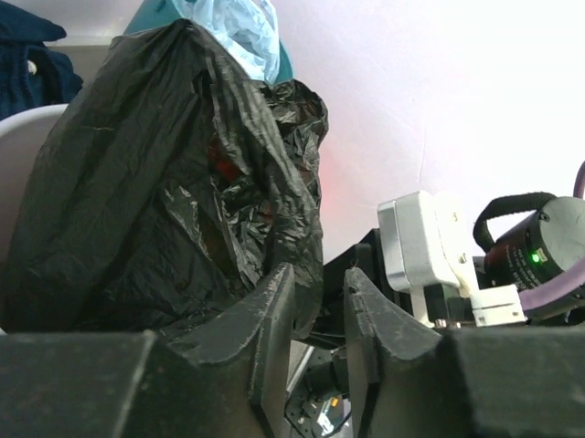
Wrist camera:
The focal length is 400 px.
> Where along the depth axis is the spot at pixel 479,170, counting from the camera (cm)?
77.3 cm.
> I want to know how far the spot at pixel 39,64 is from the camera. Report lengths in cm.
59.9 cm.
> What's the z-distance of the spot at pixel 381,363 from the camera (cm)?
6.1 cm.
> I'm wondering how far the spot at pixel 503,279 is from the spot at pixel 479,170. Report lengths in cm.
63.2 cm.
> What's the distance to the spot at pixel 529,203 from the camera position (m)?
0.219 m.
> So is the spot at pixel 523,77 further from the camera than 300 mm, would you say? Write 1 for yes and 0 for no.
1
